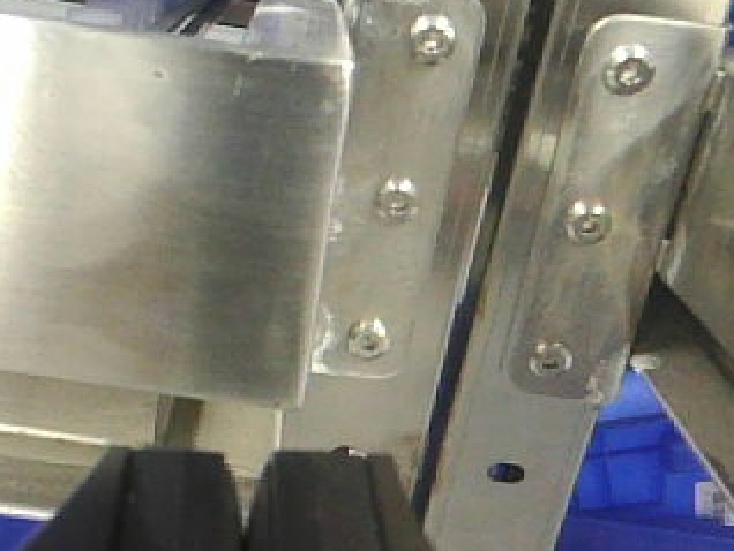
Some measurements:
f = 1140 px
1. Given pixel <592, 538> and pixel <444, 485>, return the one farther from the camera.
Pixel <592, 538>
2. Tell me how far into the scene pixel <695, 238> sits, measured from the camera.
35.2 cm
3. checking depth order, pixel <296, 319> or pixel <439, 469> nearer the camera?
Pixel <296, 319>
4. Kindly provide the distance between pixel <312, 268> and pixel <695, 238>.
17.2 cm
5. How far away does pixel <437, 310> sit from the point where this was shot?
36.7 cm
